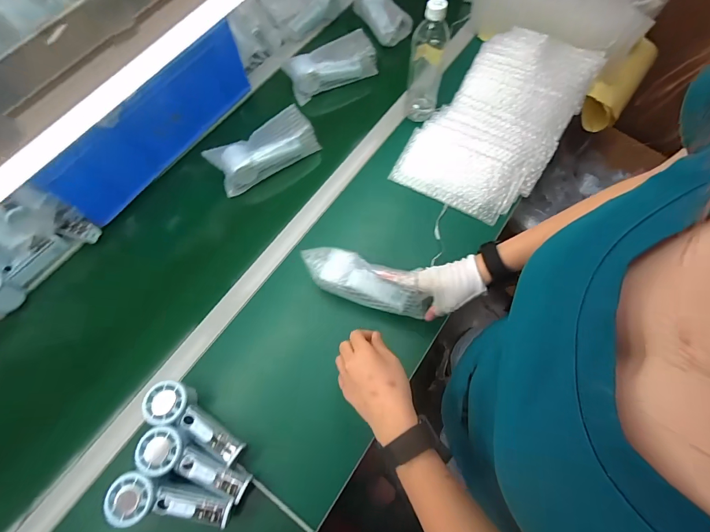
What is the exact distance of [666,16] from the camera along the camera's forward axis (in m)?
0.840

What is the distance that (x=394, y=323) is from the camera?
0.604 meters

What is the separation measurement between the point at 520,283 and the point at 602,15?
2.542 feet

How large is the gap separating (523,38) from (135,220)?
3.043 ft

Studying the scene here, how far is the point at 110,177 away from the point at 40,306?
0.279 metres

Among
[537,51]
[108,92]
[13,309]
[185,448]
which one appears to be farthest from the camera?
[537,51]

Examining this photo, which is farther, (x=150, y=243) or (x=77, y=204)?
(x=150, y=243)

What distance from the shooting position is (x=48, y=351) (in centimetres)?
69.8

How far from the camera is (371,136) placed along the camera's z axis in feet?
2.566

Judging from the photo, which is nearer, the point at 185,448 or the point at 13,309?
the point at 185,448

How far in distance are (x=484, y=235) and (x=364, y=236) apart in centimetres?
22.3

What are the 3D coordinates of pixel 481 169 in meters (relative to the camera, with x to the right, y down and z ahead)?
(0.241, -0.183, 0.645)

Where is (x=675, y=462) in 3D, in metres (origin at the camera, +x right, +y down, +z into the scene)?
(0.125, 0.076, 0.132)

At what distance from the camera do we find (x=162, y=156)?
2.292 feet

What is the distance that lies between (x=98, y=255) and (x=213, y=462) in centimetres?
52.2

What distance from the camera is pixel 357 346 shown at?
0.407m

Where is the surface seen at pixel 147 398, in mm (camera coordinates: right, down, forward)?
(-290, 185, 473)

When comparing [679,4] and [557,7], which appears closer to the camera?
[557,7]

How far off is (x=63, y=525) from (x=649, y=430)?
2.434 ft

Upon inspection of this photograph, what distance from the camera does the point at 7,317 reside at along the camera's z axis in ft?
1.998

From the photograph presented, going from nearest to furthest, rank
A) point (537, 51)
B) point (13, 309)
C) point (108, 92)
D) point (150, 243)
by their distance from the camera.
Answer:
point (108, 92), point (13, 309), point (537, 51), point (150, 243)

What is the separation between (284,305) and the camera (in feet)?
2.006

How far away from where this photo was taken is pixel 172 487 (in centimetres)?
44.6
